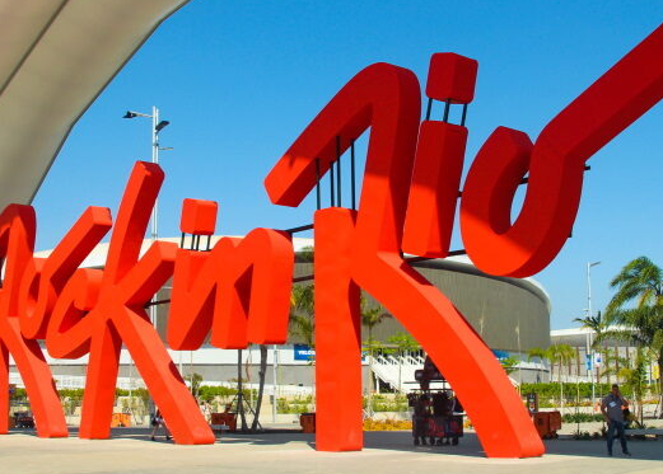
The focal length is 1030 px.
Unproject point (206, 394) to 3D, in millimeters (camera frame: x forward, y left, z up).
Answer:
(60564, 7329, -9273)

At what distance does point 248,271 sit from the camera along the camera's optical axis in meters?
21.5

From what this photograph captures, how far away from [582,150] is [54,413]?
57.2ft

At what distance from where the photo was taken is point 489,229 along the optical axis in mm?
16908

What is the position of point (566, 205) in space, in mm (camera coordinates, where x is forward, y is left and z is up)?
(15822, -3614, 488)

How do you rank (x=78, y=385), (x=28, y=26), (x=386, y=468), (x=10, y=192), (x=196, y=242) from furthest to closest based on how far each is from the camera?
(x=78, y=385)
(x=10, y=192)
(x=28, y=26)
(x=196, y=242)
(x=386, y=468)

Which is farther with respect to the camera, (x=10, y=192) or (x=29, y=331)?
(x=10, y=192)

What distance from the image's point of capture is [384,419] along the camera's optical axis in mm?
43475

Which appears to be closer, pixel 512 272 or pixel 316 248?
pixel 512 272

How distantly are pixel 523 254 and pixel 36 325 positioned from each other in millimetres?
16103

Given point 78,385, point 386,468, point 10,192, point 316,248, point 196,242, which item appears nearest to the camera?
point 386,468

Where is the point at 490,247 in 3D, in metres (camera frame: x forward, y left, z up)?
(16.78, -2.59, -0.17)

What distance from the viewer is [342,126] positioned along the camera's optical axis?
20.0 meters

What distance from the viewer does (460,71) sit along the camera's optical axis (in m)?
18.3

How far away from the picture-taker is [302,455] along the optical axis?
63.0ft

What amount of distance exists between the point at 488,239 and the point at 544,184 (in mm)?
1421

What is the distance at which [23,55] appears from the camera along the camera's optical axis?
31.1 m

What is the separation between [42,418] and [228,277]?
29.7ft

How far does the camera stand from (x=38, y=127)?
114 ft

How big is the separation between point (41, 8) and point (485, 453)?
1857cm

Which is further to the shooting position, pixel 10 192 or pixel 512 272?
pixel 10 192

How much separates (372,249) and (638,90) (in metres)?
5.86

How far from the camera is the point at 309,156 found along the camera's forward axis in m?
20.6
